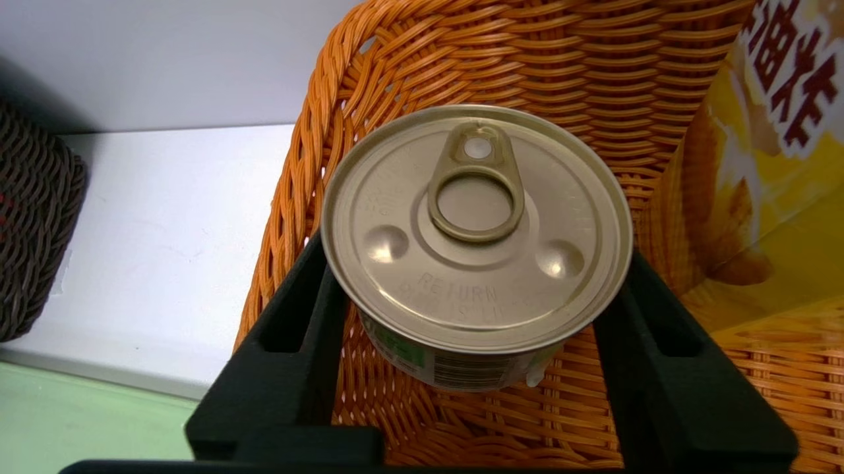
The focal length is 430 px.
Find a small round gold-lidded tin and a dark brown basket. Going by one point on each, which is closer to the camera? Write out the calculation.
Small round gold-lidded tin: at (479, 226), depth ≈ 9.3 cm
Dark brown basket: at (42, 170), depth ≈ 27.2 cm
Comparison: 9.3 < 27.2
Closer: small round gold-lidded tin
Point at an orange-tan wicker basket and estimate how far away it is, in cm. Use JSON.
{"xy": [602, 64], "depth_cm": 15.7}
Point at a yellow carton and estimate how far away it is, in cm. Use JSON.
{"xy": [742, 221], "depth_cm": 7.9}
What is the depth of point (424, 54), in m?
0.17
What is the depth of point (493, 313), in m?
0.09
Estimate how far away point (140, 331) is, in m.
0.25
